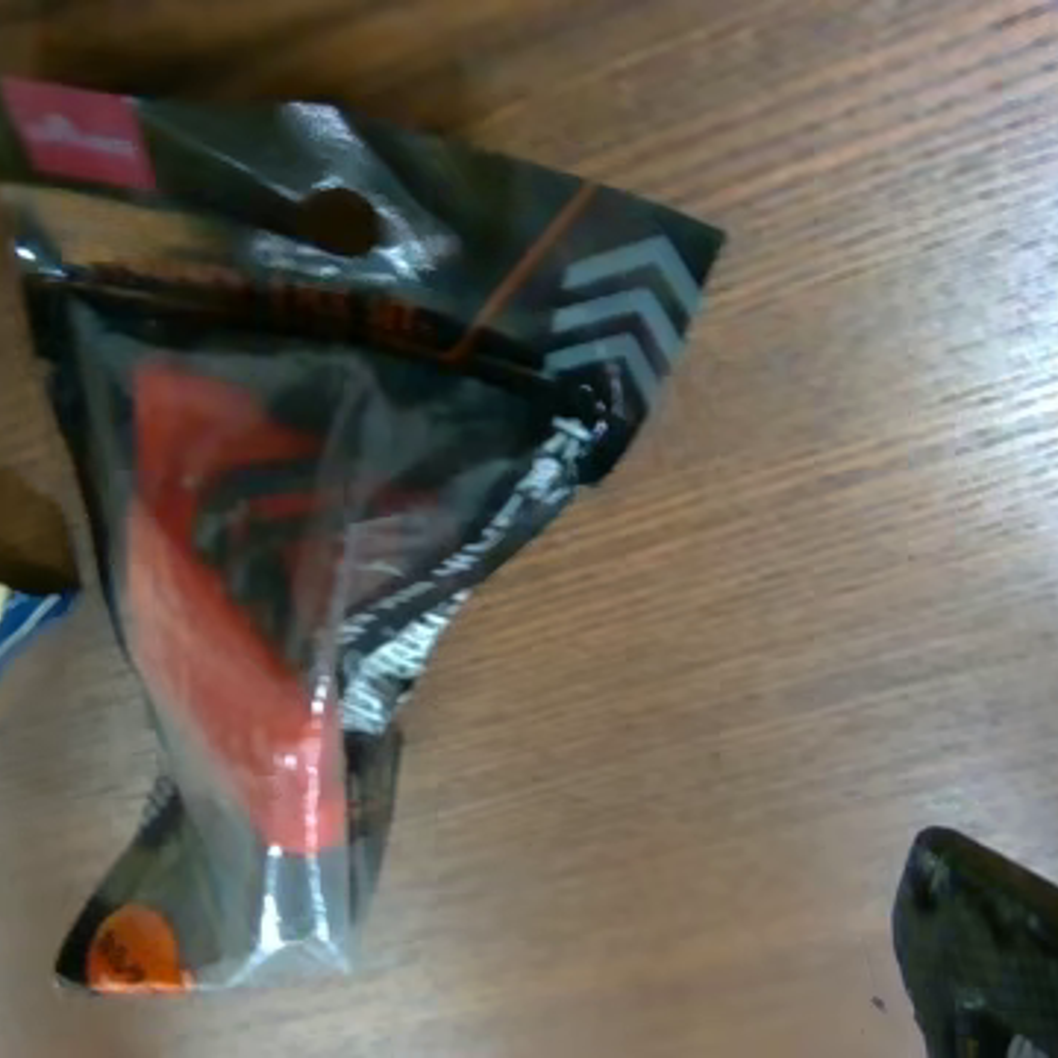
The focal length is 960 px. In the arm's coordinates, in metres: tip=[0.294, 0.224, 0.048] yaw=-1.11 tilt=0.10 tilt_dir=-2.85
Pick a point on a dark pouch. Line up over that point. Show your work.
Dark pouch: pixel (321, 504)
Spot straight below the gripper: (435, 639)
Error right in the image ~ -0.013 m
Error up in the image ~ 0.022 m
Image right, in the arm's axes = (cos(yaw), sin(yaw)) = (cos(-1.11), sin(-1.11)) = (0.445, -0.896)
Image up, in the arm's axes = (-sin(yaw), cos(yaw)) = (0.896, 0.445)
Move = error right * image right + error up * image up = -0.013 * (0.445, -0.896) + 0.022 * (0.896, 0.445) = (0.014, 0.021) m
New position = tip + move = (0.294, 0.224) + (0.014, 0.021) = (0.308, 0.245) m
Distance to move = sqrt(0.014**2 + 0.021**2) = 0.025 m
Lined up before the move (within 0.02 m)? 0.025 >= 0.02, so no
